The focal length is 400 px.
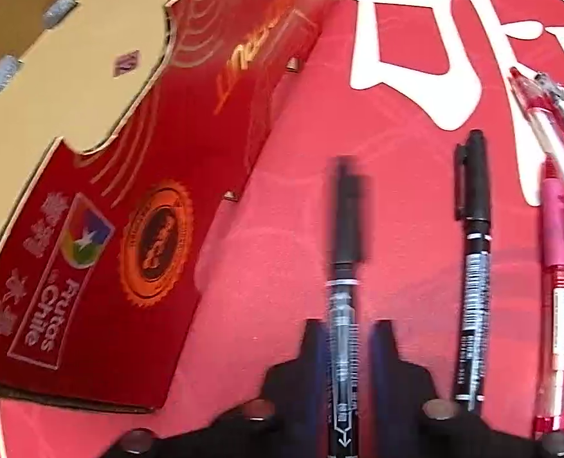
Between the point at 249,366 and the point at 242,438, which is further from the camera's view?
the point at 249,366

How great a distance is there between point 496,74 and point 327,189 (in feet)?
0.382

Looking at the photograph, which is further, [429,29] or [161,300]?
[429,29]

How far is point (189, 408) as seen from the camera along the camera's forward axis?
0.402ft

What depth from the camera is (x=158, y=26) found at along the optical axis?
0.742ft

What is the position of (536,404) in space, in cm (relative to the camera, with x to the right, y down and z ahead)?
(8.5, 6.1, 10.4)

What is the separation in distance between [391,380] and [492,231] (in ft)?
0.272

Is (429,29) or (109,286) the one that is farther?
(429,29)

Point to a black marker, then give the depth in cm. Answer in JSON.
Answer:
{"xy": [343, 273], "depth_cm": 13.0}

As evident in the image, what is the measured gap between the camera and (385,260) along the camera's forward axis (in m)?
0.137

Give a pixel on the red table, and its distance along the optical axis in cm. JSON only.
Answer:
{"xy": [422, 105], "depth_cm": 16.9}

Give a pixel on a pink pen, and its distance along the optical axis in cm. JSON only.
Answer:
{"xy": [555, 285], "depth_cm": 11.4}

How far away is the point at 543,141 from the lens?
147mm

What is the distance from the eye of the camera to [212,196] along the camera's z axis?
131 mm

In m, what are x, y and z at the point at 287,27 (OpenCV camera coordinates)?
(0.000, -0.084, 0.151)

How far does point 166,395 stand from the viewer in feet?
0.410

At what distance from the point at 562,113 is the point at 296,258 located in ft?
0.473

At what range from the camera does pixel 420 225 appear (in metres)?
0.142

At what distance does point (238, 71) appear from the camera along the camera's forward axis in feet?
0.403

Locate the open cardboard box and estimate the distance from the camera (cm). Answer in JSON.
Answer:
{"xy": [35, 105], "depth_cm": 21.1}
